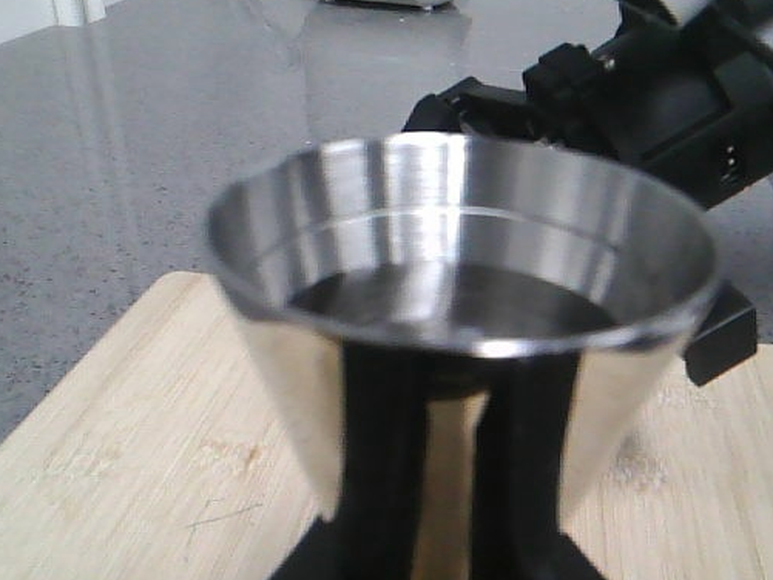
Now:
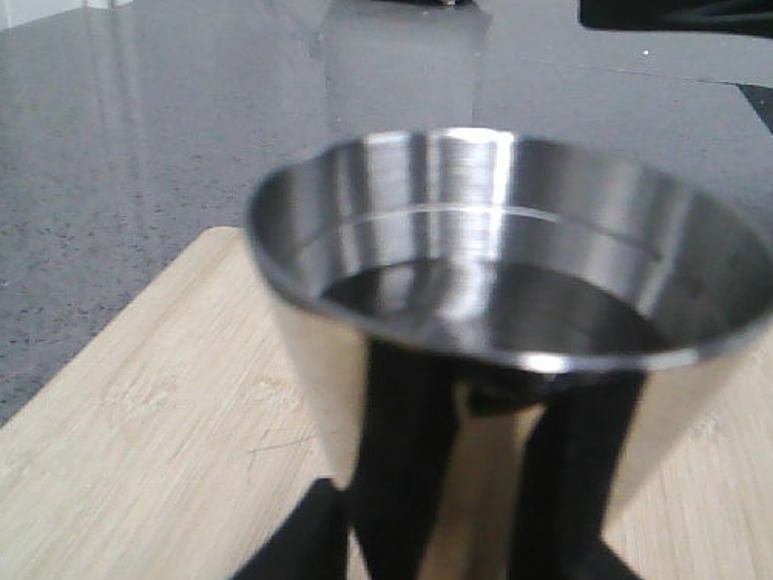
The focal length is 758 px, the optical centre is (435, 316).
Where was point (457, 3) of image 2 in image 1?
[434, 9]
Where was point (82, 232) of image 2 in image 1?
[41, 277]
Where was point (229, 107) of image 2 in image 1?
[197, 131]
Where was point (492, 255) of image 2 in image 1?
moved
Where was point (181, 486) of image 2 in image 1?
[117, 567]
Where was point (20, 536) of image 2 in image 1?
out of view
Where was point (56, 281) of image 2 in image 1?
[11, 333]
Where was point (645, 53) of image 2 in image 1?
hidden
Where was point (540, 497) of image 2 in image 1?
on the gripper
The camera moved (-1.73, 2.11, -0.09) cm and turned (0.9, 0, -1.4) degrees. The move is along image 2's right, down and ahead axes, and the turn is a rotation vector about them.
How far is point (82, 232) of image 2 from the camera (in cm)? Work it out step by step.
In image 1: (41, 277)
Lens distortion: small
Corrected for the turn = (41, 277) rotated by (-0.9, 0, 1.4) degrees = (42, 279)
Shift in y = 279 - 232 = 47 px
Pixels from centre = 279 - 316 = -37 px
Depth = (focal length · move down - pixels from centre · move ahead) / shift = (758 · 2.11 - (-37) · (-0.09)) / 47 = (1599.38 - 3.33) / 47 = 1596.05 / 47 = 34.0 cm
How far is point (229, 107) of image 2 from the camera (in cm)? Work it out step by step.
In image 1: (197, 131)
Lens distortion: small
Corrected for the turn = (197, 131) rotated by (-0.9, 0, 1.4) degrees = (202, 138)
Shift in y = 138 - 107 = 31 px
Pixels from centre = 138 - 316 = -178 px
Depth = (focal length · move down - pixels from centre · move ahead) / shift = (758 · 2.11 - (-178) · (-0.09)) / 31 = (1599.38 - 16.02) / 31 = 1583.36 / 31 = 51.1 cm
